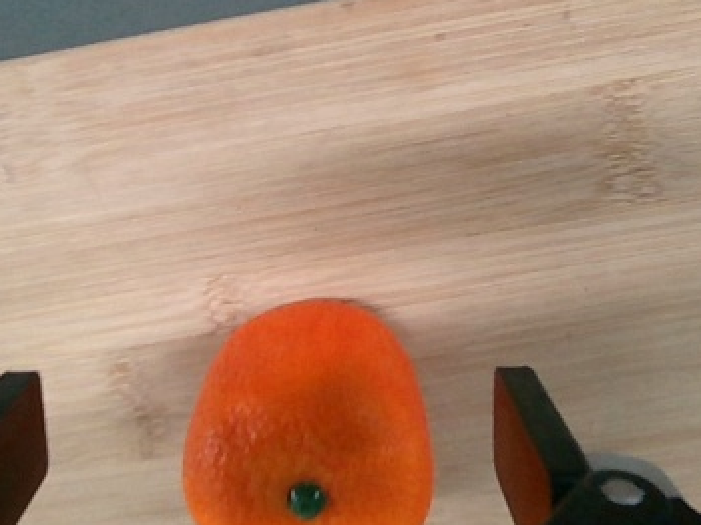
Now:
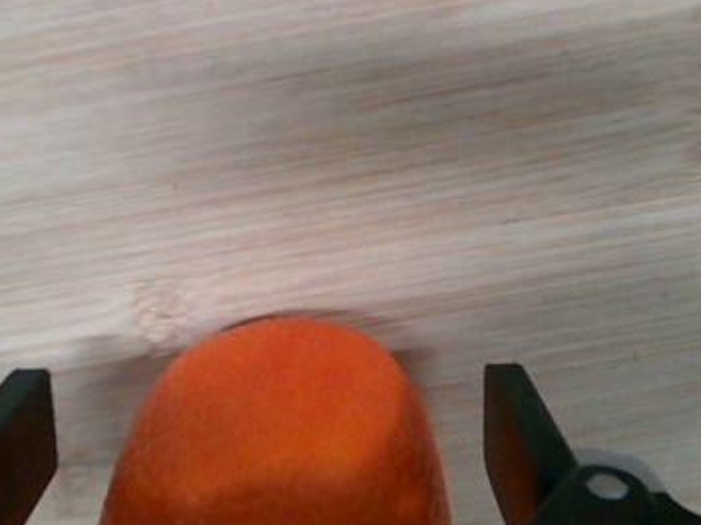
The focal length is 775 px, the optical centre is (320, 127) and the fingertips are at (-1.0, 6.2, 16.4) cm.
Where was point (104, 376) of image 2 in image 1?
[181, 348]
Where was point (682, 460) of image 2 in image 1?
[607, 418]
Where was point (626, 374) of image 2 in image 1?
[562, 350]
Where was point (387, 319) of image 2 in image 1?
[387, 305]
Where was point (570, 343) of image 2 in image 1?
[520, 325]
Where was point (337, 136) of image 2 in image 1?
[351, 173]
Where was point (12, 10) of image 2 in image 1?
[132, 86]
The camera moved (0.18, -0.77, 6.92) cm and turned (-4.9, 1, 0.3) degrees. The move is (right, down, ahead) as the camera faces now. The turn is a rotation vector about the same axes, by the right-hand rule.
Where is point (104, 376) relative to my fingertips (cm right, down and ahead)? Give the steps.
Same point in image 1: (181, 348)
Lens distortion: small
Without the rotation = (181, 348) rotated by (4.9, -1, -0.3) degrees = (171, 279)
Disparity in y = 279 − 376 = -97 px
Pixels from centre = 279 − 127 = 152 px
Depth = (focal length × move down − pixels from centre × move ahead) ÷ disparity = (775 × (-0.77) − 152 × 6.92) ÷ (-97) = (-596.75 − 1051.84) ÷ (-97) = -1648.59 ÷ (-97) = 17.0 cm
Right of the camera = (x − centre x) × depth ÷ focal length = (104 − 320) × 17.0 ÷ 775 = -4.7 cm
Down from the camera = (y − centre y) × depth ÷ focal length = (376 − 127) × 17.0 ÷ 775 = 5.5 cm
From the fingertips = (right, down, depth) − fingertips = (-4.7, 5.5, 17.0) − (-1.0, 6.2, 16.4) = (-3.7, -0.7, 0.6) cm
Between the fingers? maybe
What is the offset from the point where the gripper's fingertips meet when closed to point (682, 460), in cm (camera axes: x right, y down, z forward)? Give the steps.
Same point in image 1: (607, 418)
Lens distortion: small
Without the rotation = (607, 418) rotated by (4.9, -1, -0.3) degrees = (585, 342)
Disparity in y = 342 − 460 = -118 px
Pixels from centre = 342 − 127 = 215 px
Depth = (focal length × move down − pixels from centre × move ahead) ÷ disparity = (775 × (-0.77) − 215 × 6.92) ÷ (-118) = (-596.75 − 1487.8) ÷ (-118) = -2084.55 ÷ (-118) = 17.7 cm
Right of the camera ≈ 8.4 cm
Down from the camera ≈ 7.7 cm
From the fingertips = (right, down, depth) − fingertips = (8.4, 7.7, 17.7) − (-1.0, 6.2, 16.4) = (9.4, 1.5, 1.3) cm
Between the fingers? no
